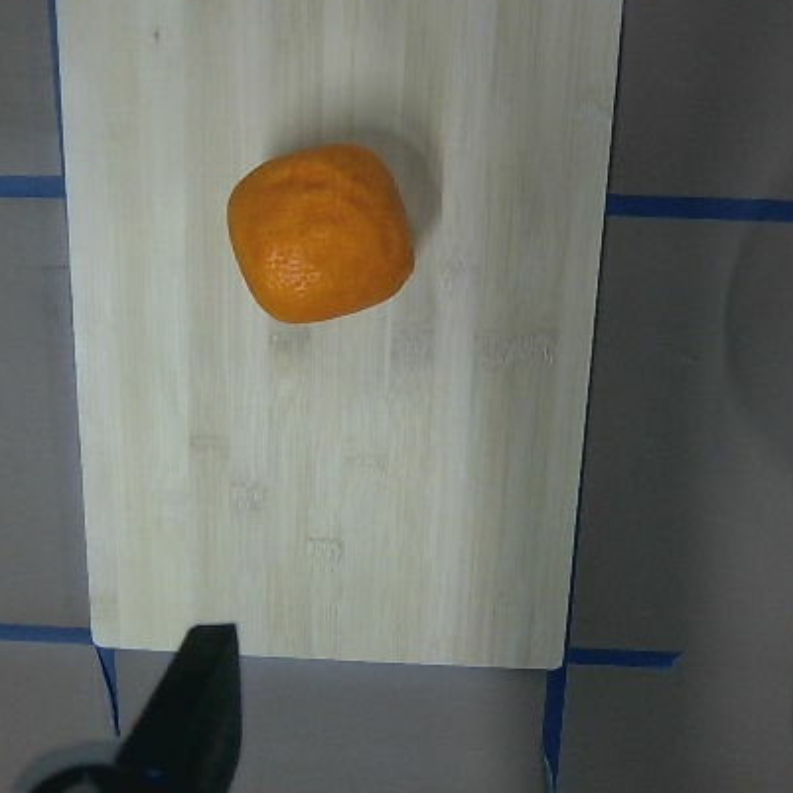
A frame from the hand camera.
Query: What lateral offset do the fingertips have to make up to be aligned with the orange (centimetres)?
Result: 6.2 centimetres to the left, approximately.
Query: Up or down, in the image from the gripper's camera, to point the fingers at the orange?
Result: Up, toward the orange.
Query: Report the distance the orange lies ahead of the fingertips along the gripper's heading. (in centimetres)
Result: Looks like 19.7 centimetres.
